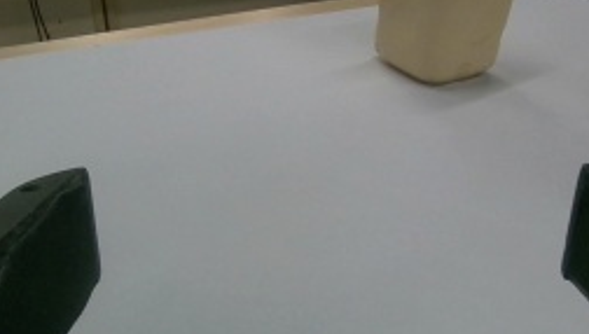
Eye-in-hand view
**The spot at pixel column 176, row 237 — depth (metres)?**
It's roughly 0.24 metres from the lens.

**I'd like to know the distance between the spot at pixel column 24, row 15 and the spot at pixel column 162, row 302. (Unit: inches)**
approx 54 inches

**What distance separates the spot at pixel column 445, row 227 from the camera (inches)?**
The spot at pixel column 445, row 227 sits about 10 inches away.

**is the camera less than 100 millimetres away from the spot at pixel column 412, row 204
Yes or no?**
no

